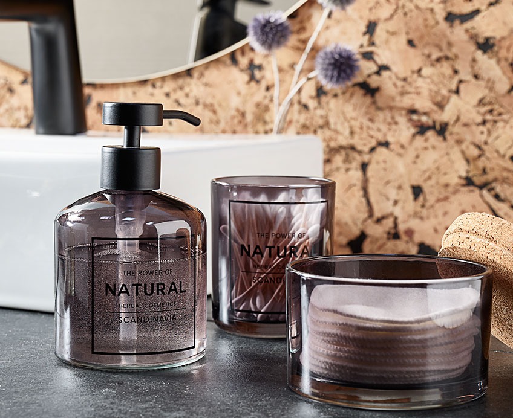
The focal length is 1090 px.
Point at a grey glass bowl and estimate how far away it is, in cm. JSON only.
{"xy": [389, 330], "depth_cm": 58.5}
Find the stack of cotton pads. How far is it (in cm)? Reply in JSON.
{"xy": [389, 333], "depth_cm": 58.5}
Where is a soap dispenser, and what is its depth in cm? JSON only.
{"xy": [130, 260], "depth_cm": 64.9}
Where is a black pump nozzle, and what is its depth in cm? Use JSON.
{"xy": [132, 154], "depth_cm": 65.7}
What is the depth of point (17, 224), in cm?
79.3
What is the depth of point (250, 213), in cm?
72.5
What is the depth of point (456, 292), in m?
0.584
